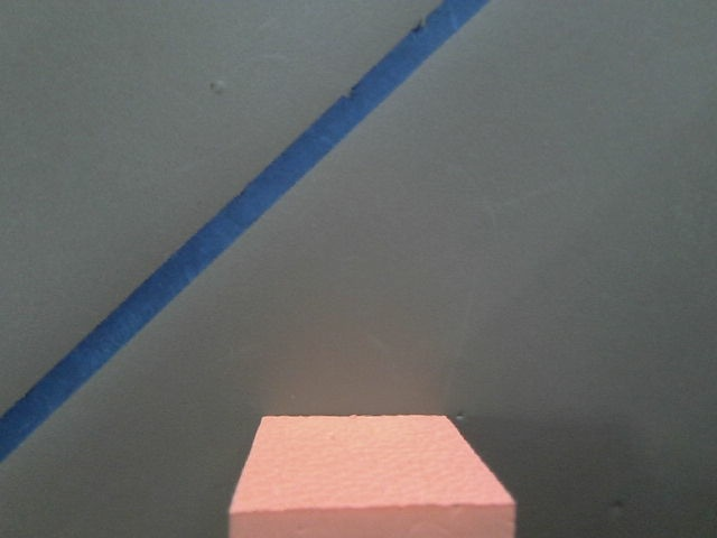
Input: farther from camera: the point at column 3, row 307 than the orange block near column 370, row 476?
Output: yep
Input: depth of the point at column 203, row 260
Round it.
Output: 16cm
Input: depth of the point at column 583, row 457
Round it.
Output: 17cm
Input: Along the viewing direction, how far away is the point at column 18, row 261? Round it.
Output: 15cm
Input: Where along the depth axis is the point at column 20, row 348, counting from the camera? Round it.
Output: 16cm
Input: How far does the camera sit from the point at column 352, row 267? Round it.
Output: 16cm
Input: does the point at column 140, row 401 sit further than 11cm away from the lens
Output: yep
